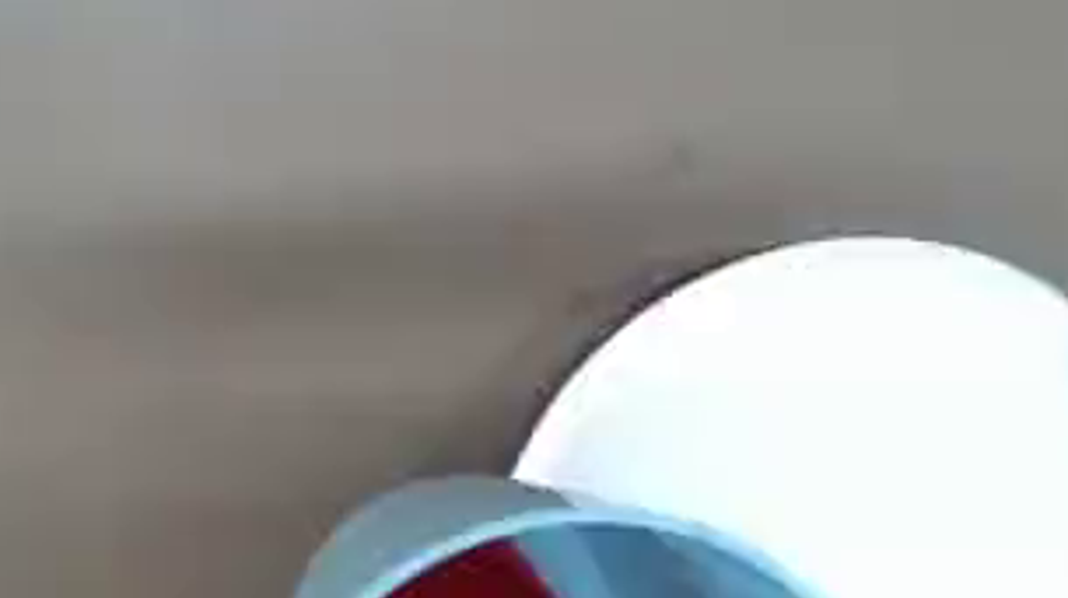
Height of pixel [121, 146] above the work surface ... 0.0 cm
